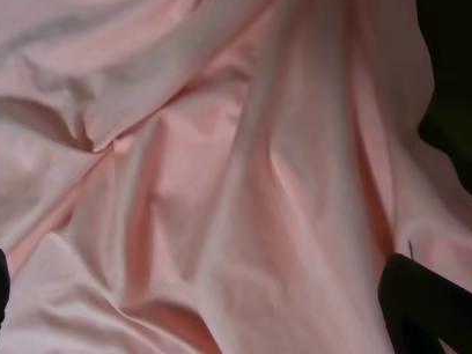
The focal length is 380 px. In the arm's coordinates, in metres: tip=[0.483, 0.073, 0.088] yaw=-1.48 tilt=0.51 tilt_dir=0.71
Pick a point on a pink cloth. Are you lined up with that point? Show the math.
Pink cloth: at (140, 100)
Going straight down, the gripper lands at: (254, 211)
Gap right in the picture ≈ -0.057 m
Gap up in the picture ≈ 0.055 m
Picture right, in the arm's axes = (cos(yaw), sin(yaw)) = (cos(-1.48), sin(-1.48)) = (0.091, -0.996)
Picture up, in the arm's axes = (-sin(yaw), cos(yaw)) = (0.996, 0.091)
Move = gap right · picture right + gap up · picture up = -0.057 · (0.091, -0.996) + 0.055 · (0.996, 0.091) = (0.050, 0.062) m
New position = tip + move = (0.483, 0.073) + (0.050, 0.062) = (0.533, 0.135) m
Distance to move = √(0.050² + 0.062²) = 0.080 m
Lined up (within 0.02 m)? 0.080 ≥ 0.02, so no
